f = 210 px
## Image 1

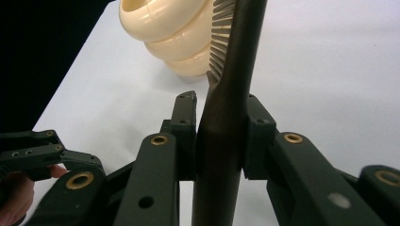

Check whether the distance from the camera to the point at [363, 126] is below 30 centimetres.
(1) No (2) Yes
2
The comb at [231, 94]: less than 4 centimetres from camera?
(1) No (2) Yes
1
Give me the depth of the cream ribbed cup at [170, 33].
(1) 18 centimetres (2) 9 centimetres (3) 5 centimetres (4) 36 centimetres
1
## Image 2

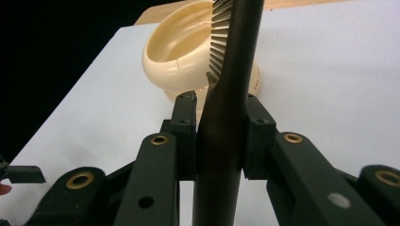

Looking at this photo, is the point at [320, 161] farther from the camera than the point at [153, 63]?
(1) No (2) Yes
1
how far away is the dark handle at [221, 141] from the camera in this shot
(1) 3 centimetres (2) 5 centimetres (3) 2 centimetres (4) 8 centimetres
4
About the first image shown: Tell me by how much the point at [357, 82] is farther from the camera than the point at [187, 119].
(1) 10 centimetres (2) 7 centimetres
2
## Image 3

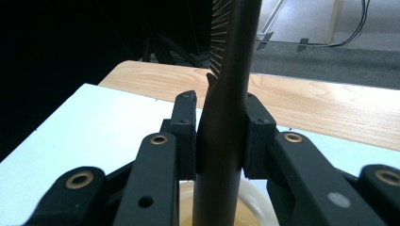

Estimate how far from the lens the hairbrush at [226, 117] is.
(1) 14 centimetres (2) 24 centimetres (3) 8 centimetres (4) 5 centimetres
3
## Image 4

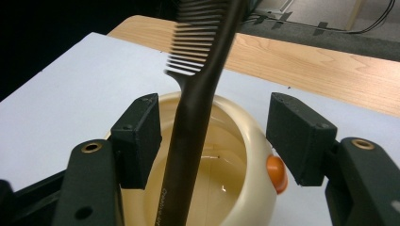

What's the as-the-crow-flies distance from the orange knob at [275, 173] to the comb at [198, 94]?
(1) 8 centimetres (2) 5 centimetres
2
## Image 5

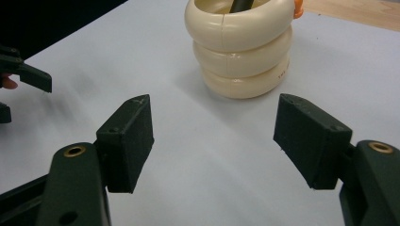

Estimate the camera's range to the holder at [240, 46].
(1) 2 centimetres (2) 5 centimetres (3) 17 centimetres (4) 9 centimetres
3
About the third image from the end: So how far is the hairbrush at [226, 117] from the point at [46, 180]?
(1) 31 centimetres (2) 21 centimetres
1
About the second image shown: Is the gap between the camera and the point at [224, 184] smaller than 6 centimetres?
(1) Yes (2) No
2
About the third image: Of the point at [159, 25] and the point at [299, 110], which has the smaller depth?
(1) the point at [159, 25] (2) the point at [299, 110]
2
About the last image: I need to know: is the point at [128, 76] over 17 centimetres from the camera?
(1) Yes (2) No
1
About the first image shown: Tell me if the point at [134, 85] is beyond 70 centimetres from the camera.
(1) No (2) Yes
1
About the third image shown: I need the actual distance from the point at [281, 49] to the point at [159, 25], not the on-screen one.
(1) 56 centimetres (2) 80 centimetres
2
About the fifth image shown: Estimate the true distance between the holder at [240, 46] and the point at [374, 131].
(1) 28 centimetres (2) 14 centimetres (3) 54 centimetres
2
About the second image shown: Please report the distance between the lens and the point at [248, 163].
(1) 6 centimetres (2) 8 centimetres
2
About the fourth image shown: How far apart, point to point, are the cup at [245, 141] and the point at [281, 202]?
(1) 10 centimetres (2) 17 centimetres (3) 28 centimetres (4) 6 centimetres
1
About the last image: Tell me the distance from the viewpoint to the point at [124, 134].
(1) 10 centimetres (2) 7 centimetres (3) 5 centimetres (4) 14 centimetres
2
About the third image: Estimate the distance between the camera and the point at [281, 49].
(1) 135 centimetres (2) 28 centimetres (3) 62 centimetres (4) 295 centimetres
1
